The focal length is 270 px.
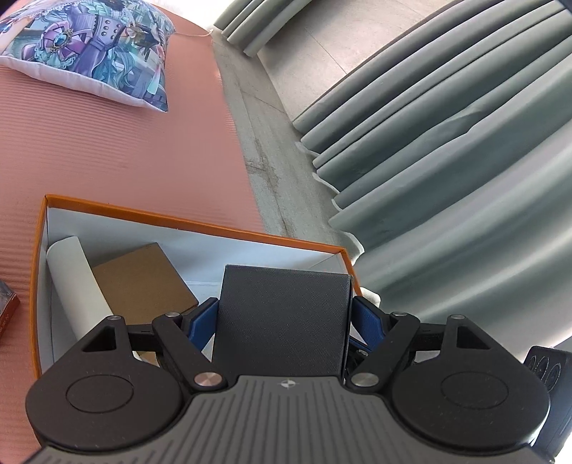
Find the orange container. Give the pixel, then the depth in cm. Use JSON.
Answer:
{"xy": [193, 223], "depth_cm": 17.4}

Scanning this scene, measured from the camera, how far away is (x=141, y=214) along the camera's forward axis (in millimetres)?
148

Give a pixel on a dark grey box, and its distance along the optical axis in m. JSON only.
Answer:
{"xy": [282, 321], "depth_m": 0.125}

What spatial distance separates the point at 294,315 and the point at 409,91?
0.582m

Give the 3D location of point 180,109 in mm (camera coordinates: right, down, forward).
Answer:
(-186, -226, 401)

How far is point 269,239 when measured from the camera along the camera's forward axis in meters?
0.227

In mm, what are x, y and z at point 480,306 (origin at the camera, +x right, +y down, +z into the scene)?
(365, 129, 395)

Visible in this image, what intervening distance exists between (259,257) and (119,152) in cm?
22.8

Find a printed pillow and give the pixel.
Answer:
[89,50]

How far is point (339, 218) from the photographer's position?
550 millimetres

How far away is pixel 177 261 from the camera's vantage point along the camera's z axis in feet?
0.710

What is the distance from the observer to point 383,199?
0.499 m

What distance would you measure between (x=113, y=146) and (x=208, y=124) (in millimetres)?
203

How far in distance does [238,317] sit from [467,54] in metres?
0.673

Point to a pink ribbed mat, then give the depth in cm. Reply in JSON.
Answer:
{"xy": [107, 150], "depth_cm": 26.6}

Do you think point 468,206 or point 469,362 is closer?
point 469,362

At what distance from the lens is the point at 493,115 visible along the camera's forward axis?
13.40 inches

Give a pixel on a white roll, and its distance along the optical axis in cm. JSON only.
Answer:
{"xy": [77, 282], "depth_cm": 13.3}

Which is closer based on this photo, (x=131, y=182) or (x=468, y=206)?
(x=131, y=182)

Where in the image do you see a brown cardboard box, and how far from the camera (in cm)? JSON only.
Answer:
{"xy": [139, 282], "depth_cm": 16.0}

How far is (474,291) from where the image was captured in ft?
1.274

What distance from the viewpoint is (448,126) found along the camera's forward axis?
1.497 feet

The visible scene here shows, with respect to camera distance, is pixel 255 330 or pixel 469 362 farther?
pixel 255 330
